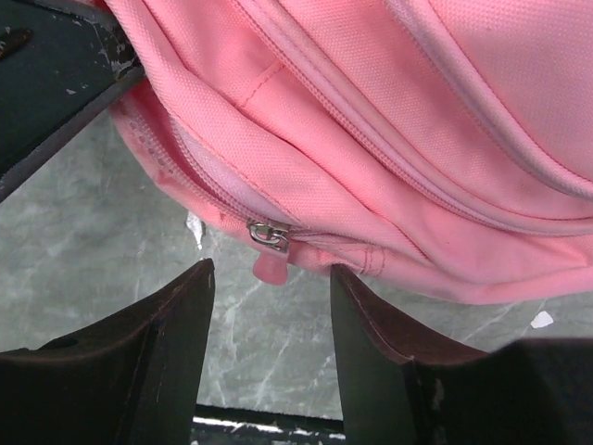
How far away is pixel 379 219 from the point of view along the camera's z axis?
140 millimetres

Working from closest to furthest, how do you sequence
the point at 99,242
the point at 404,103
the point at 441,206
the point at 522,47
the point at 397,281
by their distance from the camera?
1. the point at 522,47
2. the point at 404,103
3. the point at 441,206
4. the point at 397,281
5. the point at 99,242

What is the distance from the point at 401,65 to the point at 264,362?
0.17 metres

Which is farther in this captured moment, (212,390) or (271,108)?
(212,390)

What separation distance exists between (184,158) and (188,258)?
3.26 inches

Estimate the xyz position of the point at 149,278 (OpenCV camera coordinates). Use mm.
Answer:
(-80, 30, 216)

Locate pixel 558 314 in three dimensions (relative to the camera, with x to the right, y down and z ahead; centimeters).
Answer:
(12.6, 4.5, 19.6)

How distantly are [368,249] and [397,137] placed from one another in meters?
0.05

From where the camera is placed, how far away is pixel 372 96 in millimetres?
119

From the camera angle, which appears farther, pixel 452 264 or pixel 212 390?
pixel 212 390

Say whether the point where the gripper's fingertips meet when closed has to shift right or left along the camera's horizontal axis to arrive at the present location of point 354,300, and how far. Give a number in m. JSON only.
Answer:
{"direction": "right", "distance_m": 0.024}

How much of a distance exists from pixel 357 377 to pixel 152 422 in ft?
0.14

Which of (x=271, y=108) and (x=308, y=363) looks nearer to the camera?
(x=271, y=108)

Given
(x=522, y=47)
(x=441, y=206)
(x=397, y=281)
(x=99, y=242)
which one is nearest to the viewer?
(x=522, y=47)

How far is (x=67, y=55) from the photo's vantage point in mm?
102

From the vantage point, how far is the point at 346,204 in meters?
0.13

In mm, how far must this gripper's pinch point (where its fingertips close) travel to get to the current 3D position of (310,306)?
68

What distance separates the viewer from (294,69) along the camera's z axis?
4.64 inches

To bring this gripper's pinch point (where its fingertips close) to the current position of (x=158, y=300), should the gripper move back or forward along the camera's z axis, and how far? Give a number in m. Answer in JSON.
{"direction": "back", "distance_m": 0.048}

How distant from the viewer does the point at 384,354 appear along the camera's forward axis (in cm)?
6.7

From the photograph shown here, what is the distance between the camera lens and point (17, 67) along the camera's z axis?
0.313ft

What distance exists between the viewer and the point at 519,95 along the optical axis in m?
0.10

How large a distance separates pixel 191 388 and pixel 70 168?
0.14m

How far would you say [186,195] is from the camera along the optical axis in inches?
5.89

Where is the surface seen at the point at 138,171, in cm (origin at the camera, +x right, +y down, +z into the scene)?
(-7.9, -2.6, 19.8)

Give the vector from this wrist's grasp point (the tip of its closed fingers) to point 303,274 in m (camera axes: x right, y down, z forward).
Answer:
(0.013, 0.009, 0.056)

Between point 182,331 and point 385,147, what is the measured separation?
0.268 feet
